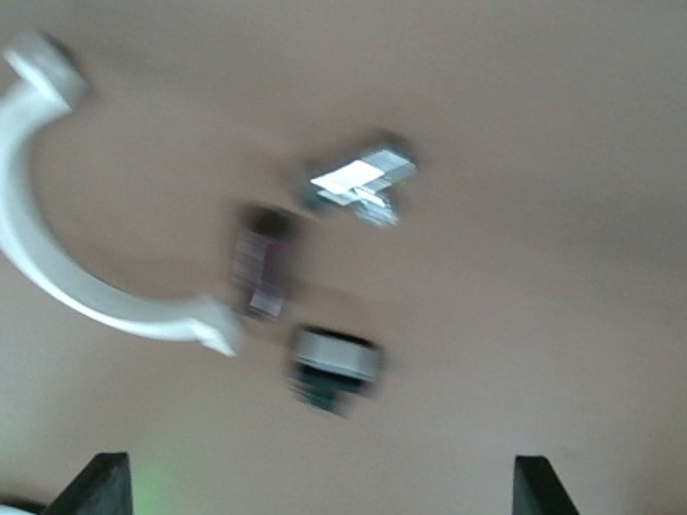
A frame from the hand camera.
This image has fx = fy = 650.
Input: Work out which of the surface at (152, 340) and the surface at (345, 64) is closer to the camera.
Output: The surface at (345, 64).
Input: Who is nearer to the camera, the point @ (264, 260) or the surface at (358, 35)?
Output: The surface at (358, 35).
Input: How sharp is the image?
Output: Noticeably blurry, likely from motion.
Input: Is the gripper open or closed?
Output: The gripper is open, with its two dark fingers wide apart.
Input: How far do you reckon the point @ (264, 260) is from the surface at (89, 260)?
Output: 4.8 inches.
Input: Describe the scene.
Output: Three small dark objects, some with shiny or pale faces, sit near the middle of a plain beige-brown surface. A curved white piece shaped like an arc is on the left. Two dark gripper tips show at the bottom edge.
